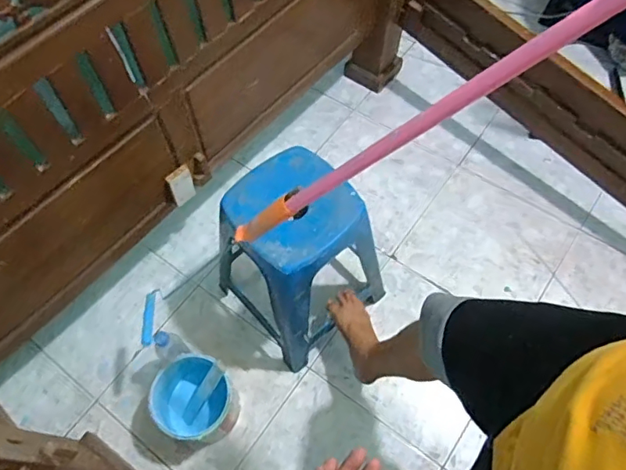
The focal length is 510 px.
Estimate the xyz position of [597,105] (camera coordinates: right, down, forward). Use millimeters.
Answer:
(686, -313, 1254)

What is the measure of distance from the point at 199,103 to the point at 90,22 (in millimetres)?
673

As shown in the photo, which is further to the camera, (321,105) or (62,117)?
(321,105)

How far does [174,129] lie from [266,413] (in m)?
0.72

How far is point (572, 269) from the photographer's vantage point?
144.2 centimetres

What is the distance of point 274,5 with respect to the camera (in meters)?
1.16

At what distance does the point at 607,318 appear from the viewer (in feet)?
1.97

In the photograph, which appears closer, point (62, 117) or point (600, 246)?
point (62, 117)

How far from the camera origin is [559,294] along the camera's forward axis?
55.49 inches

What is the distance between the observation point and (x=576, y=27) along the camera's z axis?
42.7 cm

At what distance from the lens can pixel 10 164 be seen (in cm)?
87.3

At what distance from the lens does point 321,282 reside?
1.41 metres

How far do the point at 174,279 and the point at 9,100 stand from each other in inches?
27.34

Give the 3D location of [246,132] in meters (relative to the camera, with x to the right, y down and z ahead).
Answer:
(-0.211, -0.321, 1.599)

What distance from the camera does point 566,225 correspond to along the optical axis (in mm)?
1500

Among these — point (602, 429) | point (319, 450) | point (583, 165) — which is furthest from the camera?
point (583, 165)

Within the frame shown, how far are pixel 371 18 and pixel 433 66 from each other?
1.208 feet

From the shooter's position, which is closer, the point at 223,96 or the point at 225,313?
the point at 225,313

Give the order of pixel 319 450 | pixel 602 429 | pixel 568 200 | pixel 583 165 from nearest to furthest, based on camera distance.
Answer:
pixel 602 429 < pixel 319 450 < pixel 583 165 < pixel 568 200

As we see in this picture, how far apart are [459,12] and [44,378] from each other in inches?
59.07

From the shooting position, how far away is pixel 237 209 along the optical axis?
3.346ft

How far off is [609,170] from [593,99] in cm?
19.7

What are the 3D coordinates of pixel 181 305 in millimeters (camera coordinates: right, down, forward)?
(-355, 189, 1371)
